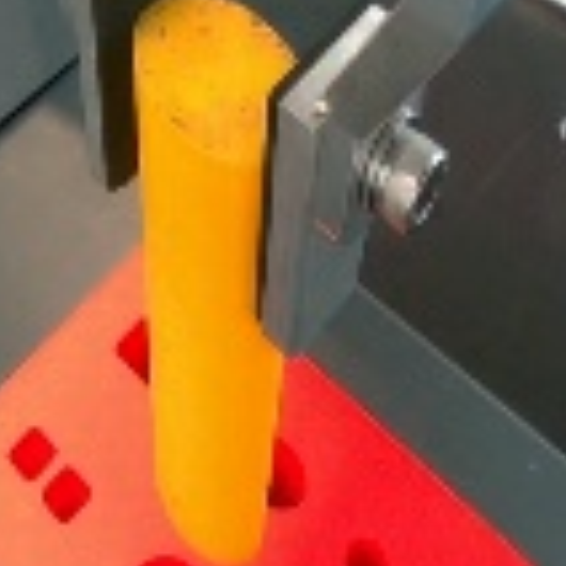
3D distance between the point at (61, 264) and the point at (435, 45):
41 centimeters
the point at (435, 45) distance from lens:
11 centimeters
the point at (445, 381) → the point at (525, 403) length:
4 centimeters
